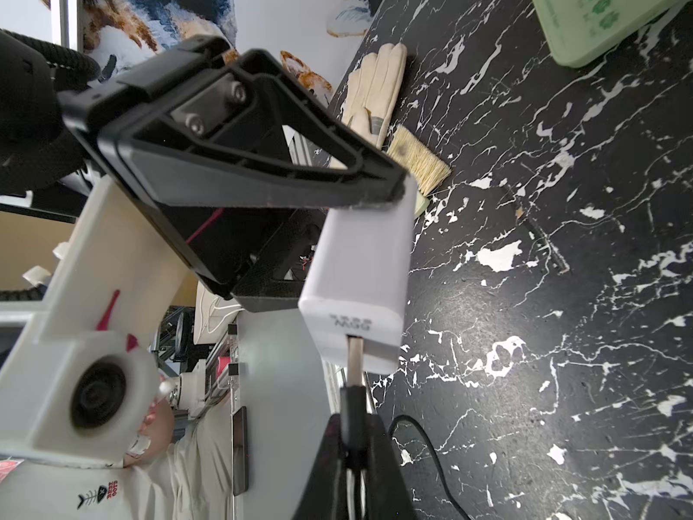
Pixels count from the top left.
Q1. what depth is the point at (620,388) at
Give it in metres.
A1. 0.182 metres

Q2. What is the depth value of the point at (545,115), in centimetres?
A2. 24.7 centimetres

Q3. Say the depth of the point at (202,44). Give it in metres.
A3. 0.104 metres

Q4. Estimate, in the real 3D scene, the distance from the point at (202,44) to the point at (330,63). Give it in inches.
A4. 23.5 inches

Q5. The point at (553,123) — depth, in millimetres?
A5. 240 millimetres

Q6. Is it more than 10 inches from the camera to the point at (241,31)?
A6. yes

